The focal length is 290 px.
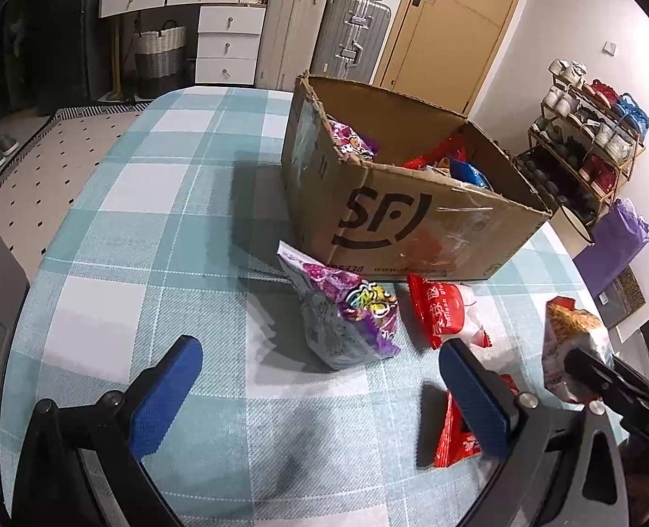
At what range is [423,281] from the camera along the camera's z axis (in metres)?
0.25

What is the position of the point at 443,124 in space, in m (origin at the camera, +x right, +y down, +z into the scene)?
(0.158, -0.183, 0.321)

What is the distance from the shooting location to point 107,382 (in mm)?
147

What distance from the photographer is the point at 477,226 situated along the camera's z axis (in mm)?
211

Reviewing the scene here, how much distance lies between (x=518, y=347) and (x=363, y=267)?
212 mm

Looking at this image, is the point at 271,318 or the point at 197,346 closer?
the point at 197,346

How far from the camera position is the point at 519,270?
34.6 centimetres

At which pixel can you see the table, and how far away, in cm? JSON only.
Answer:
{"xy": [152, 253], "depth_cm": 22.4}

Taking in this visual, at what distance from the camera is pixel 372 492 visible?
0.492ft

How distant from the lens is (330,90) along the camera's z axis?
27.4 centimetres

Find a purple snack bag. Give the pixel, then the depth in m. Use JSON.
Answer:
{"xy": [351, 322], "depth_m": 0.144}

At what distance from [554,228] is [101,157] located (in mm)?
2452

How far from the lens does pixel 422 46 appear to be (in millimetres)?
1927

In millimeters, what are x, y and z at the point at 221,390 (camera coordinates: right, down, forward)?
(-71, 88, 174)

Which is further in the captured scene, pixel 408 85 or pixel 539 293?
pixel 408 85

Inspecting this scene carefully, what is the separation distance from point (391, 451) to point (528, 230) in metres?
0.23

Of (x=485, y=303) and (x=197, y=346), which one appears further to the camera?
(x=485, y=303)

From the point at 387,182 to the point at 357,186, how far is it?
1.9 cm

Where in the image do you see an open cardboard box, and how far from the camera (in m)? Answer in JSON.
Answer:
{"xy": [402, 216], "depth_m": 0.192}

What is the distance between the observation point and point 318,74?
1679 mm
